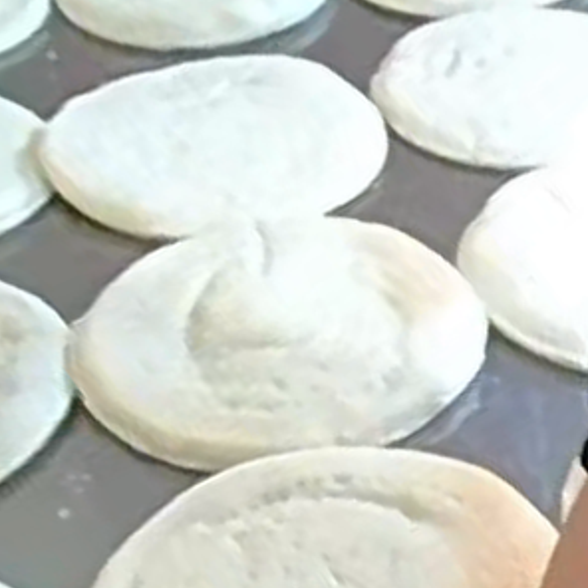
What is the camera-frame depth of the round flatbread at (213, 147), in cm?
91.2
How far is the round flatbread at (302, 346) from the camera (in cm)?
74.6
